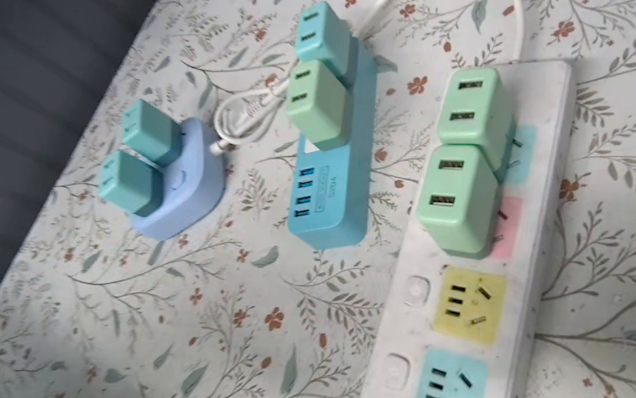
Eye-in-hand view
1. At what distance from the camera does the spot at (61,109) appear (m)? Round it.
0.67 m.
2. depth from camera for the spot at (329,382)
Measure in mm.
283 mm.
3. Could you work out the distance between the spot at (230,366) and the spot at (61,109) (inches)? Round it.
20 in.
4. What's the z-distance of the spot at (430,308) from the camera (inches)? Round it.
9 in.
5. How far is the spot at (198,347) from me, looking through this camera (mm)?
365 mm.
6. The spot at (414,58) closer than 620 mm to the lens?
Yes.
